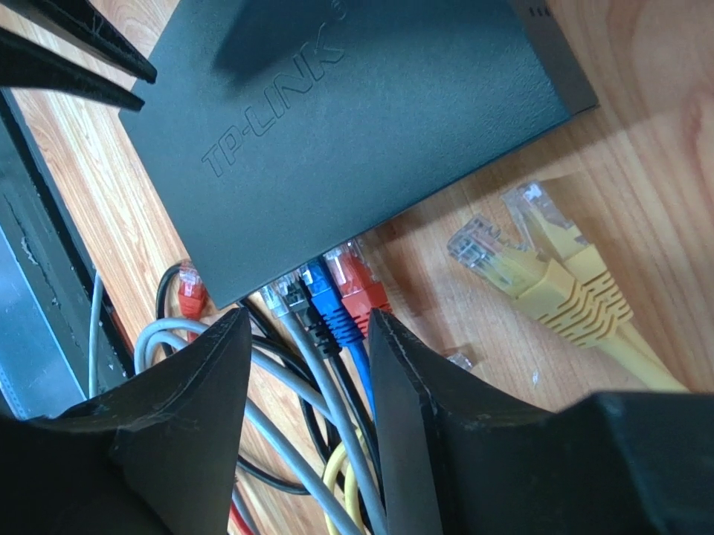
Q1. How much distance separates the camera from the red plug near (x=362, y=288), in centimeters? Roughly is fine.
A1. 16 cm

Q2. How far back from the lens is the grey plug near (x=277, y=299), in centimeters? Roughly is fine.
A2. 19 cm

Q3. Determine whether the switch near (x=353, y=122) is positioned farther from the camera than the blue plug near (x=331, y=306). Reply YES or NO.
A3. NO

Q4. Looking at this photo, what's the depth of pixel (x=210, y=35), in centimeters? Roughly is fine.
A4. 15 cm

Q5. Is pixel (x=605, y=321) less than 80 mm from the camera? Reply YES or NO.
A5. NO

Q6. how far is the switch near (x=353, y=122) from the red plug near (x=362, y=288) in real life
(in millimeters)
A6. 56 mm

